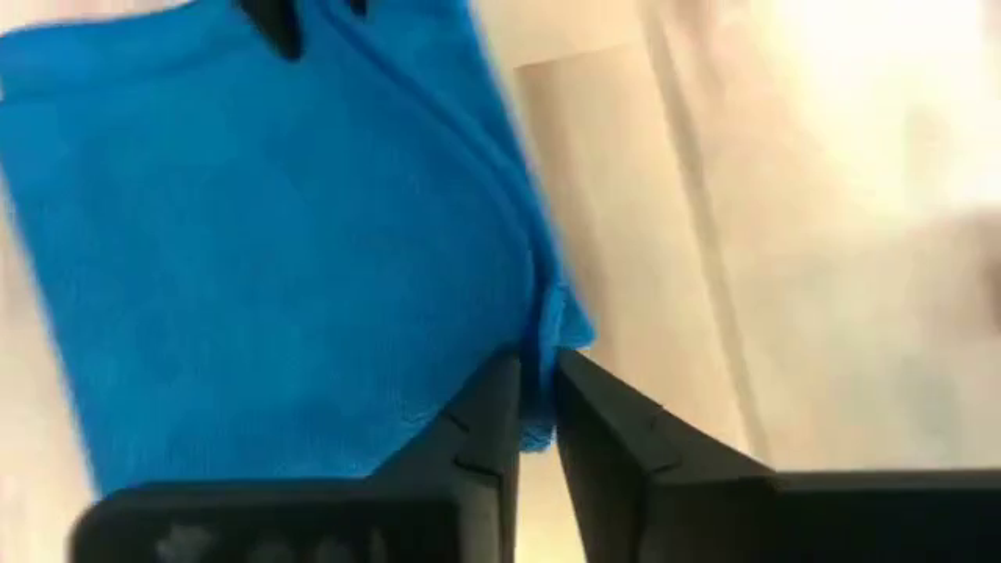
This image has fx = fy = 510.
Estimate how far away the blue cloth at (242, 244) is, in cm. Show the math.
Real size: about 13.9 cm
Edges: (38, 279), (536, 195)
Size in the image = sqrt((536 - 38)^2 + (279 - 195)^2) = 505 px
Depth = focal length * real size / size in the image = 510 * 13.9 / 505 = 14.0 cm
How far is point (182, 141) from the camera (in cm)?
14.3
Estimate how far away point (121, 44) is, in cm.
14.3
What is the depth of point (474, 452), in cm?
6.1
